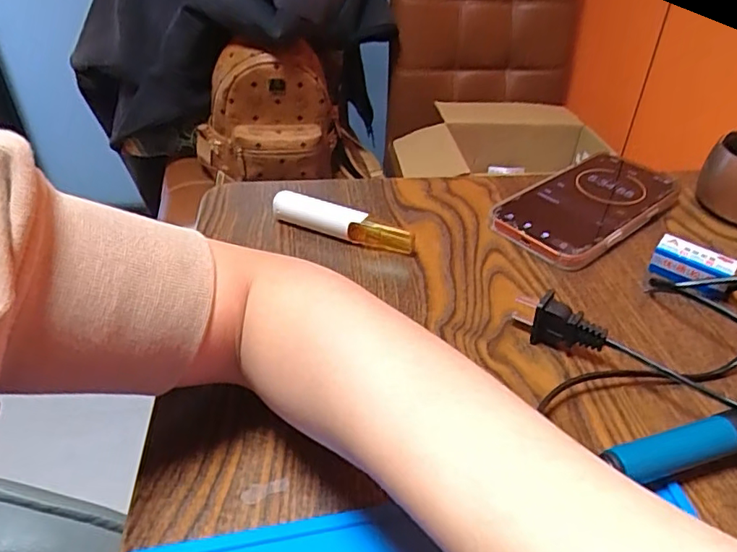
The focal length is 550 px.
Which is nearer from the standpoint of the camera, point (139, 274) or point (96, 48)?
point (139, 274)

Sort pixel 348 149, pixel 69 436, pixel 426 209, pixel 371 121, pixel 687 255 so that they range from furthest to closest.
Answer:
pixel 371 121
pixel 348 149
pixel 69 436
pixel 426 209
pixel 687 255

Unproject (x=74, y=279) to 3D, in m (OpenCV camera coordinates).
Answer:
(-0.095, 0.001, 0.190)

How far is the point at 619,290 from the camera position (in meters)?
0.347

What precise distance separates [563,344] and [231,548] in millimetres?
192

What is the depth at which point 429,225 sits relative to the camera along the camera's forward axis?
0.408 metres

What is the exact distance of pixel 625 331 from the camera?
315mm

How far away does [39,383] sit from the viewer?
206mm

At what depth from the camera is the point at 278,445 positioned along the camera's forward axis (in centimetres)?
25.6

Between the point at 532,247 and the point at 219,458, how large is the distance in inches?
9.62

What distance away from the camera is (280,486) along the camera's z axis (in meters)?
0.239

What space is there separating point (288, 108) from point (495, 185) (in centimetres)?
61.2

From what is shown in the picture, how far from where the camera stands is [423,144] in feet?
3.460

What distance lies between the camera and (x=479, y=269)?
0.360 m

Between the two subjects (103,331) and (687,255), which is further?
(687,255)

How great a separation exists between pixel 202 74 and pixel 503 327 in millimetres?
947

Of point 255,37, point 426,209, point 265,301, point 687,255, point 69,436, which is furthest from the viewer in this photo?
point 255,37

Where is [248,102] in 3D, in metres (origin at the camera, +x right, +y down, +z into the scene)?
(-0.200, -0.294, 0.953)

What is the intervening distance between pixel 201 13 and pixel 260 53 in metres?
0.134

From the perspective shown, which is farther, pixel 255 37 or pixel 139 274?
pixel 255 37

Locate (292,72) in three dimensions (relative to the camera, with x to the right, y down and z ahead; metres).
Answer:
(-0.123, -0.336, 0.926)

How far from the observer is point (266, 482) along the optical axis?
240 mm

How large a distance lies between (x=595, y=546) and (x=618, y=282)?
275mm
